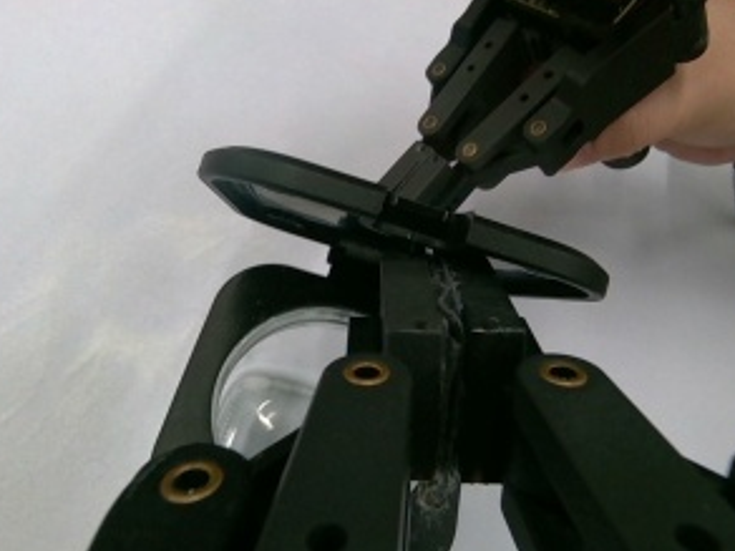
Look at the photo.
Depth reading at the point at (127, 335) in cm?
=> 21.8 cm.
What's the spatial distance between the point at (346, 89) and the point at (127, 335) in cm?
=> 18.7 cm.
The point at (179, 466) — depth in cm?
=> 6.1 cm.
